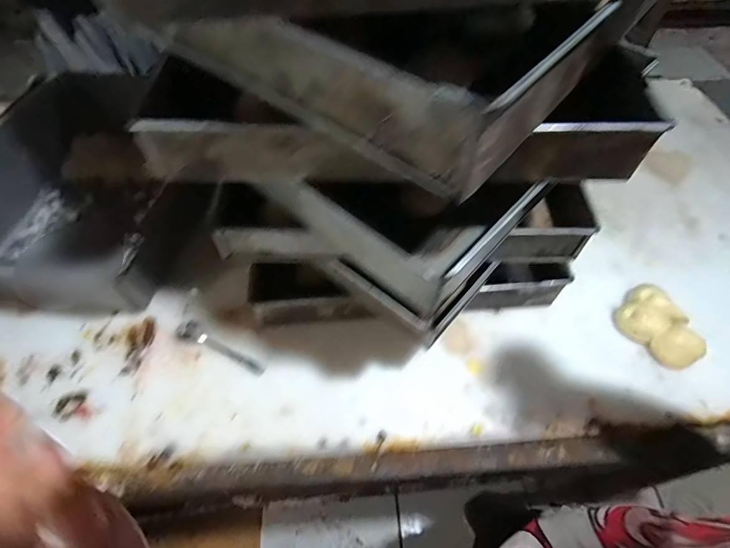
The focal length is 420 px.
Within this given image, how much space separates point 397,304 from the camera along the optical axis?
17.34 inches

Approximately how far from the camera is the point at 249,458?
0.47 m

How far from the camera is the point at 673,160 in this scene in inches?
28.94

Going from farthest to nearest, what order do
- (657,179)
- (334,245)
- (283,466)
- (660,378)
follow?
(657,179) > (660,378) > (283,466) > (334,245)

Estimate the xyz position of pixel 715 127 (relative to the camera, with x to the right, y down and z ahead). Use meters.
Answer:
(0.673, -0.280, 0.803)

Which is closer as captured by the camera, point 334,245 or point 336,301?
point 334,245

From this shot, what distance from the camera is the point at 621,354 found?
1.762 feet

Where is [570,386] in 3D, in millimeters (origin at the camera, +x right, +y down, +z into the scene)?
(253, 138, 514)

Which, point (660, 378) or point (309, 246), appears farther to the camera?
point (660, 378)

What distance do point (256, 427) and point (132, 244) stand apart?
0.26 metres

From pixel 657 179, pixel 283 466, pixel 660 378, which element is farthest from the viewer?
pixel 657 179

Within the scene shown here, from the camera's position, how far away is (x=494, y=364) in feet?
1.75

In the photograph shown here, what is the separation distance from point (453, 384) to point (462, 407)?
0.096 feet

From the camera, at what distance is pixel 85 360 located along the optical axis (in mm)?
526

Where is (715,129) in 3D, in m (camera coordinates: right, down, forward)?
(0.671, -0.277, 0.801)

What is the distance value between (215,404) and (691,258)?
27.84 inches

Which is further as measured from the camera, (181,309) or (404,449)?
(181,309)

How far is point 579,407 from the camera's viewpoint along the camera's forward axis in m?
0.50

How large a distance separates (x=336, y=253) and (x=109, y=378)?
330 millimetres

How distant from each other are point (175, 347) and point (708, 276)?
754 mm

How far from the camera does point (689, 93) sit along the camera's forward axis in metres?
0.83

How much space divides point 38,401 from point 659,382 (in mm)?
752

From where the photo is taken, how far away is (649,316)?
1.756 feet
